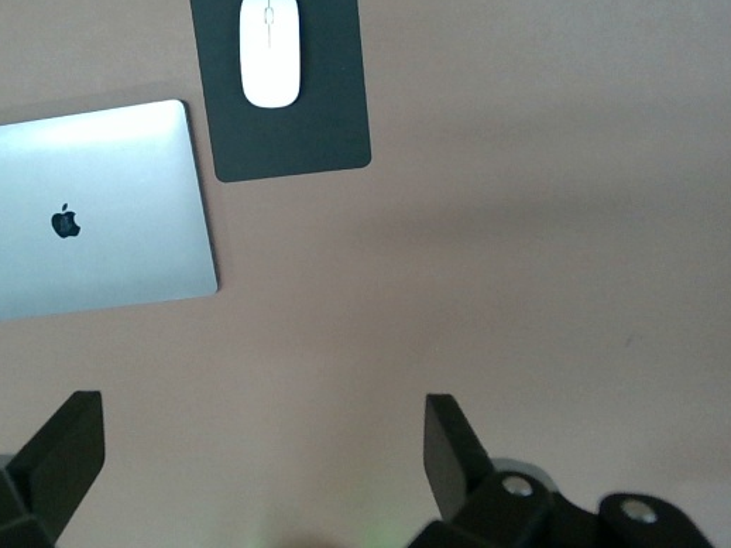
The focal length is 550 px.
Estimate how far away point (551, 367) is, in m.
0.62
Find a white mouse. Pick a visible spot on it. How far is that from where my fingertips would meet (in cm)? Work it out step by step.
Where the fingertips would meet: at (263, 422), depth: about 16.4 cm
White mouse: at (270, 14), depth: about 52.2 cm
Ahead = object depth - fingertip depth = 52.2 - 16.4 = 35.8 cm
Right of the fingertips: about -1.6 cm
Down from the fingertips: about -25.4 cm
Distance = sqrt(ahead^2 + right^2 + down^2) = sqrt(35.8^2 + (-1.6)^2 + (-25.4)^2) = 43.9 cm
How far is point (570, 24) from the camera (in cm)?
53.6
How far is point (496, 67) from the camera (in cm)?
54.7
